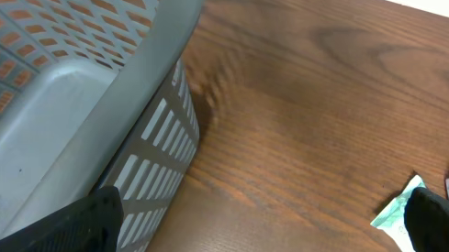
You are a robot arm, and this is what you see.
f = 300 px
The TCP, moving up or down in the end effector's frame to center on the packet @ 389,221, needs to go 0.203 metres down.
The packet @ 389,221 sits 0.304 metres from the gripper's fingertips.
